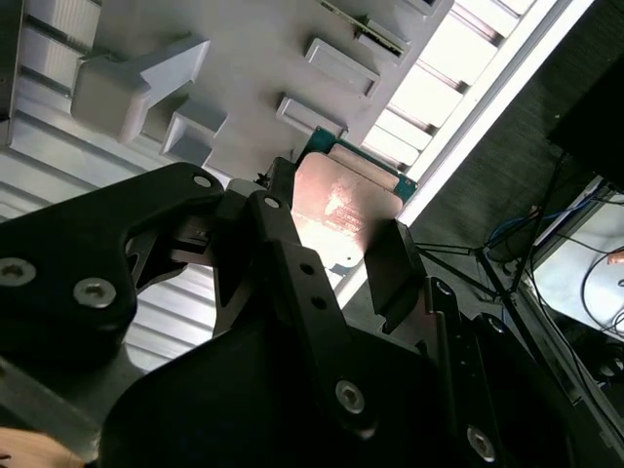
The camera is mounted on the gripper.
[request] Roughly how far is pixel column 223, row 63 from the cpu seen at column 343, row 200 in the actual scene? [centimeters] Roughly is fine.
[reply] 20 centimeters
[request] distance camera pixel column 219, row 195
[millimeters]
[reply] 106 millimeters
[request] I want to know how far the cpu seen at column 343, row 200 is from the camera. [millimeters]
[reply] 146 millimeters
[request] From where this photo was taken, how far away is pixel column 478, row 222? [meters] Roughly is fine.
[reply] 1.36 meters
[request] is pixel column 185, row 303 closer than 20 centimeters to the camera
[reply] no
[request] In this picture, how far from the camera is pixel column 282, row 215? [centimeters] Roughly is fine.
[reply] 11 centimeters
